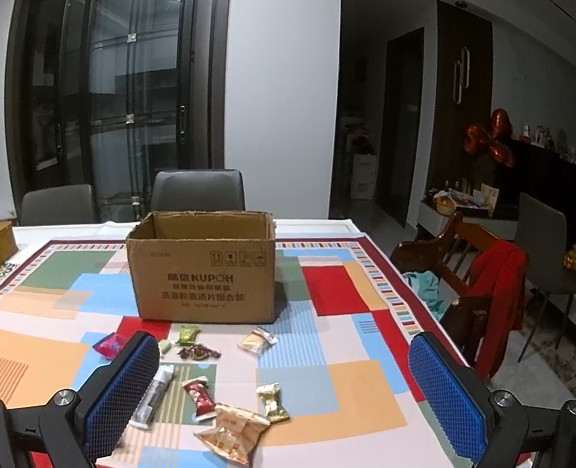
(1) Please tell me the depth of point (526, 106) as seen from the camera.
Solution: Point (526, 106) sits about 7.3 feet away.
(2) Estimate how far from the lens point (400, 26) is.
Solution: Estimated at 8.7 feet.
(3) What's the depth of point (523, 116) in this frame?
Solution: Depth: 7.4 feet.
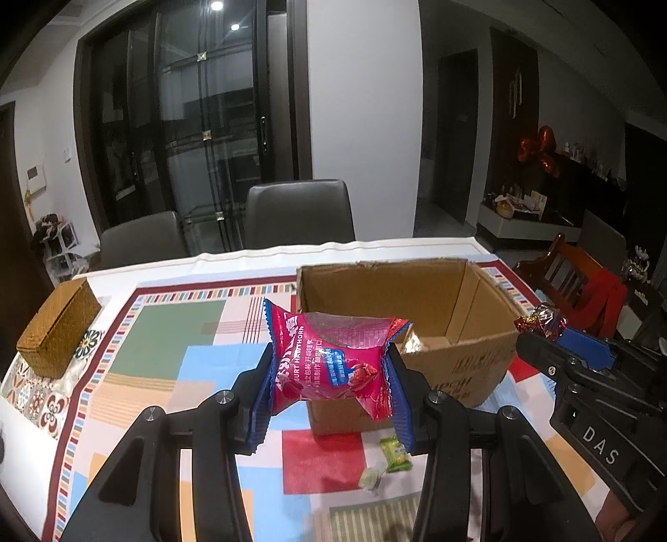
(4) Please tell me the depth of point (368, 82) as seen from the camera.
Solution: Point (368, 82) sits about 3.2 feet away.
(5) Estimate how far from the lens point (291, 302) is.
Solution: Estimated at 1.6 feet.
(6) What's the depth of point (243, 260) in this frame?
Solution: Depth: 2.0 feet.
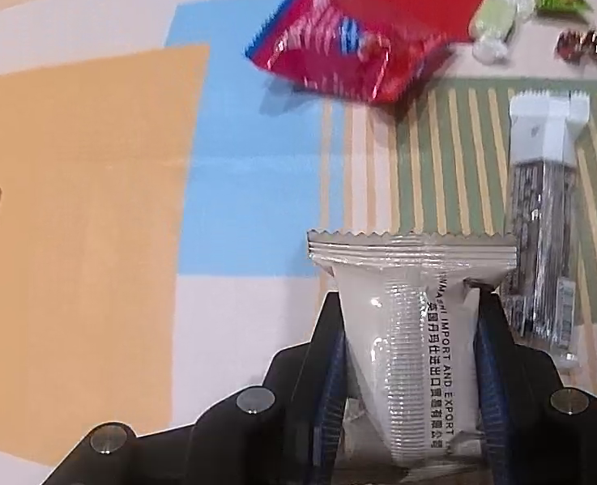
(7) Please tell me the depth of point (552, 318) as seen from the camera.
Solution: Point (552, 318) sits about 0.5 feet away.
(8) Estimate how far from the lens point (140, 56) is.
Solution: Estimated at 0.7 feet.
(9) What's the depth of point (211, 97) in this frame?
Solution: Depth: 0.7 feet.
